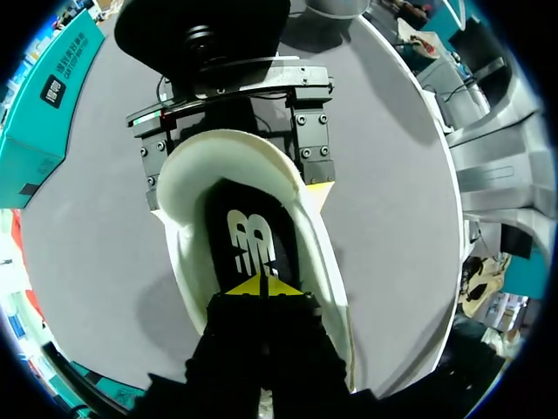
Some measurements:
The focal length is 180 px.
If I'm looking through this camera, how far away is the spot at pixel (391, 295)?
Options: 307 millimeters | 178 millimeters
178 millimeters
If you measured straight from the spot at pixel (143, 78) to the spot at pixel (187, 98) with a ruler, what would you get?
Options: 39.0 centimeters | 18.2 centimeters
18.2 centimeters
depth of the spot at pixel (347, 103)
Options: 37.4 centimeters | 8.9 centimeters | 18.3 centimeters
18.3 centimeters
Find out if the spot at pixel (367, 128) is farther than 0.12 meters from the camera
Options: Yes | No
Yes
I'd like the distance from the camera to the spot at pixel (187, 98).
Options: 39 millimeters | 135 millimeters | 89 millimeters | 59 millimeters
89 millimeters
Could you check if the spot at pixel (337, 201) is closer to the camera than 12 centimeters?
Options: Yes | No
No
